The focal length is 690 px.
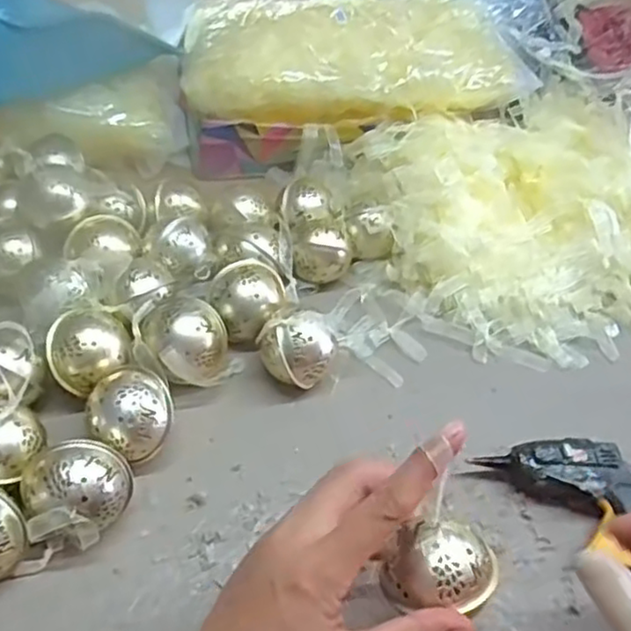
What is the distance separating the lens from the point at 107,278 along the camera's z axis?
49.7 cm

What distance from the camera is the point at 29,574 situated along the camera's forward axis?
0.396 meters

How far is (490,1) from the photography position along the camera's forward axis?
738 mm

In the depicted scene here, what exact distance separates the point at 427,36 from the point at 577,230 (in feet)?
0.761

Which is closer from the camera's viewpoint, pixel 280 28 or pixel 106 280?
pixel 106 280

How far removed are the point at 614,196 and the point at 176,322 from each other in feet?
1.273

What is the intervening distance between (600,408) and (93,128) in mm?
482

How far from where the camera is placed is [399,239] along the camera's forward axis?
1.885 ft

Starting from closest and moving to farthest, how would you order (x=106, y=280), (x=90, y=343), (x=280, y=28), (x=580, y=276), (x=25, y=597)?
(x=25, y=597) < (x=90, y=343) < (x=106, y=280) < (x=580, y=276) < (x=280, y=28)

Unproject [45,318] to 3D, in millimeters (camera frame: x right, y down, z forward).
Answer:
(-185, 2, 471)

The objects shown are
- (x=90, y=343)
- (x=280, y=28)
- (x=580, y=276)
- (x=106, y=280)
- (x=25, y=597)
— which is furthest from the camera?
(x=280, y=28)

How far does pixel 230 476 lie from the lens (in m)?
0.453

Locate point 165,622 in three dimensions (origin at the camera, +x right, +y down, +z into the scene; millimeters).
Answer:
(-84, 172, 388)

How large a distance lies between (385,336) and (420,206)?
4.80 inches

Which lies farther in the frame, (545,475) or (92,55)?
(92,55)

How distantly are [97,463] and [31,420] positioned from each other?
0.061 metres

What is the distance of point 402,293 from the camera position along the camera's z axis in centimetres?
56.8

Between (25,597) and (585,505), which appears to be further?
(585,505)

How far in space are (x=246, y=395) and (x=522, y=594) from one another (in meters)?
0.219

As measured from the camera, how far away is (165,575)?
404 mm

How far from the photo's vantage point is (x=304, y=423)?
0.487 m

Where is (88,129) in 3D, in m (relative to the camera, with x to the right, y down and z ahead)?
(-0.201, -0.164, 0.605)

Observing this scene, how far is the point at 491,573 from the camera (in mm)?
353
